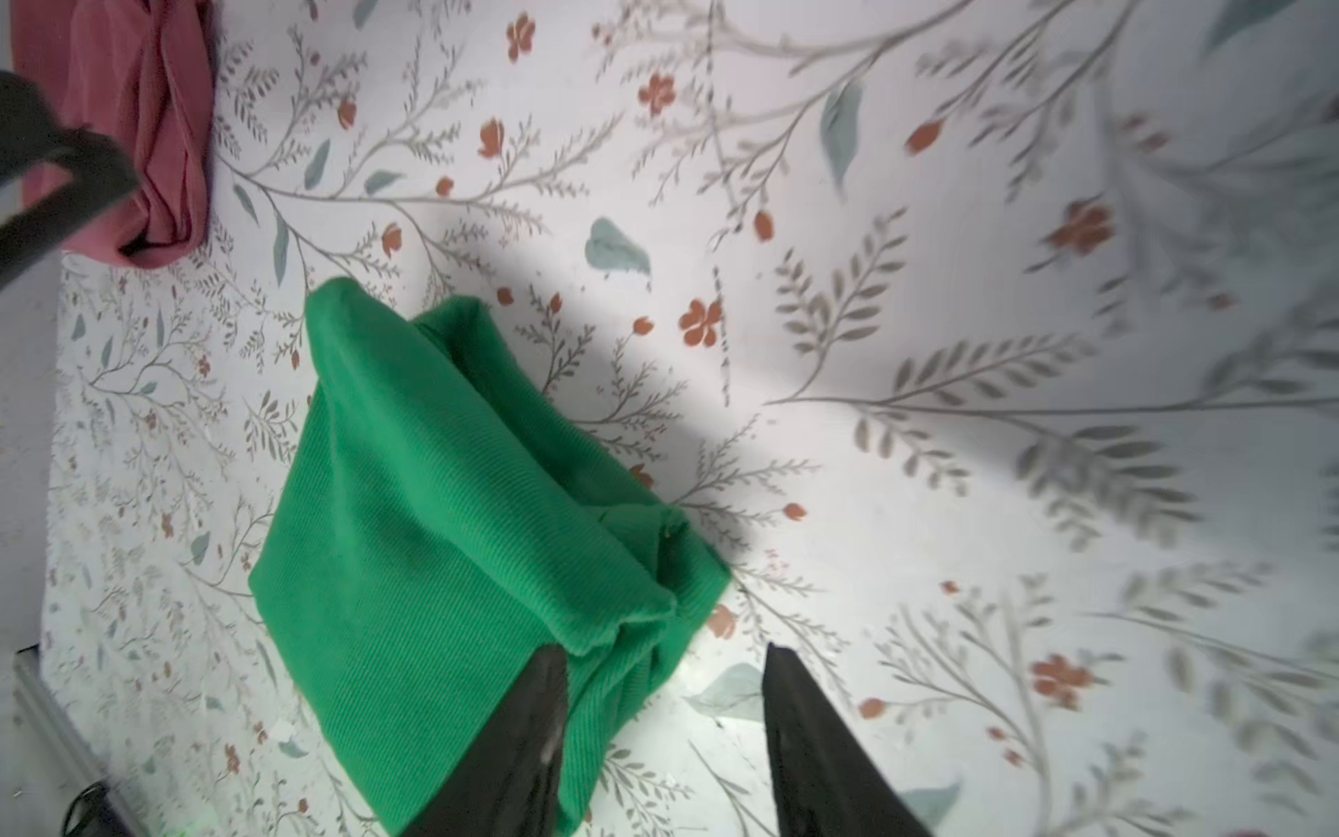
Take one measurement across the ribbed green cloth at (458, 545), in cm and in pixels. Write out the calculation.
Real size ≈ 15.3 cm
Edges: (304, 695), (579, 430)
Size in the image = √((579 − 304)² + (695 − 430)²) = 382 px
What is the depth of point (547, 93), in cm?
19.2
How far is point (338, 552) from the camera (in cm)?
19.1
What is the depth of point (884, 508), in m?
0.145
